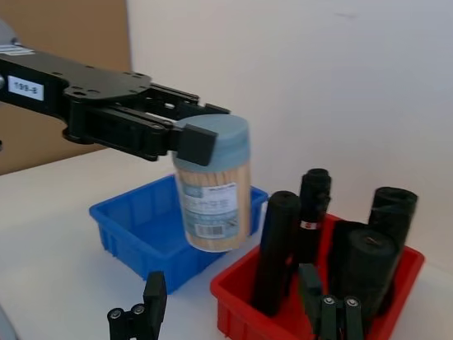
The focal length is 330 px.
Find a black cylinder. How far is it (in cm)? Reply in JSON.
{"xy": [281, 221], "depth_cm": 34.2}
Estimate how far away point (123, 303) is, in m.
0.419
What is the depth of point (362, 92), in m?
0.505
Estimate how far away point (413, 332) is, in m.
0.400
